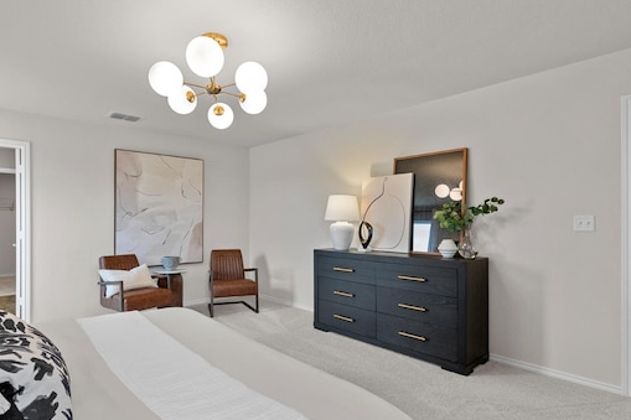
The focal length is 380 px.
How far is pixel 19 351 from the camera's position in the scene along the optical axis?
117 centimetres

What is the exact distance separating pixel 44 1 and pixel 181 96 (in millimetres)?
852

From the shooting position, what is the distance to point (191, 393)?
1.38m

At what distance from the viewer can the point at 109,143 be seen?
4617 millimetres

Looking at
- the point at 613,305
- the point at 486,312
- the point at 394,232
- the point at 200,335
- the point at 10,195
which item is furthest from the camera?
the point at 10,195

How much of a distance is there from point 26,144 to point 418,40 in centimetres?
409

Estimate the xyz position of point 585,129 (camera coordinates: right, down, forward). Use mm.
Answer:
(2035, -605, 3025)

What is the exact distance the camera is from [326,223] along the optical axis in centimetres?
496

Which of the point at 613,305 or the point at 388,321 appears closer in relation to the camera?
the point at 613,305

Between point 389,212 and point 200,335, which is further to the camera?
point 389,212

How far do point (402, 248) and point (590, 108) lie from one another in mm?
1919

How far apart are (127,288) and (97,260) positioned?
817 mm

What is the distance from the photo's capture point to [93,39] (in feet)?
8.03

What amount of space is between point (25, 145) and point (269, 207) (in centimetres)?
312

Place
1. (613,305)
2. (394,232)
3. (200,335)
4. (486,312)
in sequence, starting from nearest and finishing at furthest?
1. (200,335)
2. (613,305)
3. (486,312)
4. (394,232)

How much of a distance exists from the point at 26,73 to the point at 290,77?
2.15 metres

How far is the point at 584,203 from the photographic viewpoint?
119 inches

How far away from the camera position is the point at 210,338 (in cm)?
201

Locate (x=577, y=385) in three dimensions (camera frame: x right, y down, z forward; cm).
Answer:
(195, 132, 294)

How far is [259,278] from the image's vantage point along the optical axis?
5851 mm

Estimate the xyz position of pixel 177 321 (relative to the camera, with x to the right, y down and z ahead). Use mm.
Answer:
(-873, 707, 2322)

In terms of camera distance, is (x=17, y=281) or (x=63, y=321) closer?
(x=63, y=321)

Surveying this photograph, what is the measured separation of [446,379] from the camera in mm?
2978
